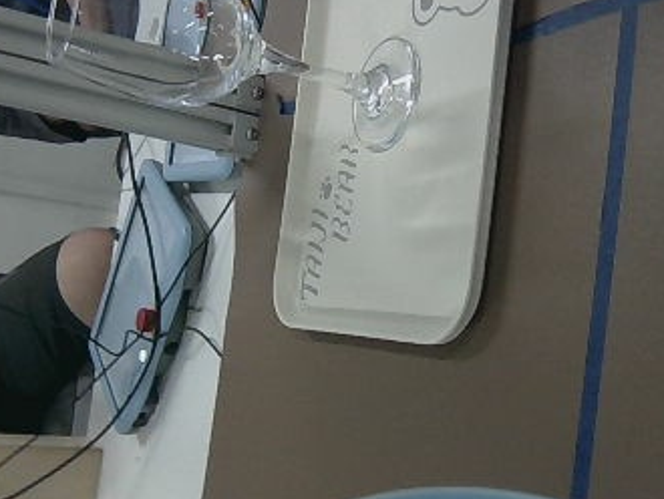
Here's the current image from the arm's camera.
1. What's the distance to pixel (302, 89) from the camera position (cm)?
66.0
2. From where this photo was taken, how far away is pixel (260, 343) (cm)?
68.8
3. dist pixel (168, 236) to pixel (600, 465) (cm)?
80.2
4. In this picture, how far from the camera is pixel (69, 405) (cm)?
152.7
5. How much further from the camera does pixel (168, 236) appear to be than pixel (594, 367) (cm)?
72.2
6. Depth reading at pixel (600, 465) (cm)?
39.0
7. need distance pixel (302, 89) to pixel (594, 367)
(Unit: cm)
33.4
